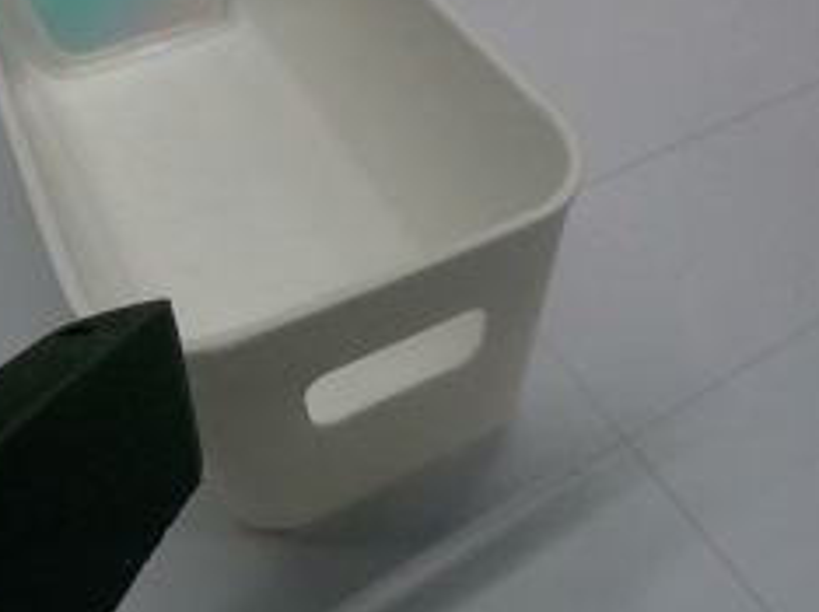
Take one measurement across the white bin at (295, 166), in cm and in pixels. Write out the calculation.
Actual size ≈ 9.6 cm
Edges: (57, 274), (542, 102)
Size in pixels = √((542 - 57)² + (274 - 102)²) = 515 px
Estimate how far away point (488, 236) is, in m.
0.14
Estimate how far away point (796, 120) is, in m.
0.31
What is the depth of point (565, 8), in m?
0.34
